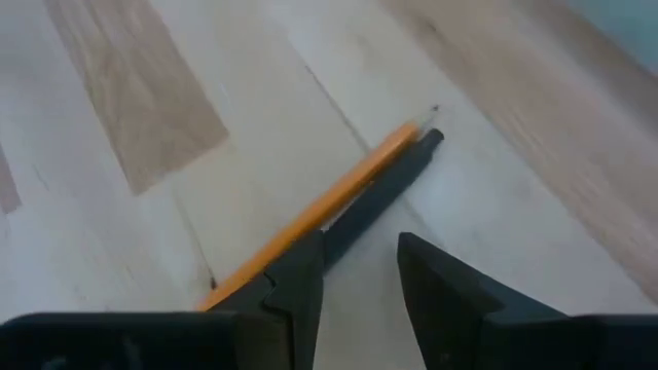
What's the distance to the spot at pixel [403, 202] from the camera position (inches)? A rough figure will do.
5in
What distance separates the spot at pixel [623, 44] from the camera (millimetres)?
130mm
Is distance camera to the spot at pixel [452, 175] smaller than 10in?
yes
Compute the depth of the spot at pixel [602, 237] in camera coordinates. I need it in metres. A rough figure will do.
0.11m
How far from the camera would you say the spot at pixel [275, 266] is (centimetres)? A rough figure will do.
8cm
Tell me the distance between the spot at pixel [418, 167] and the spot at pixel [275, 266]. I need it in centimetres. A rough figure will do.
7cm
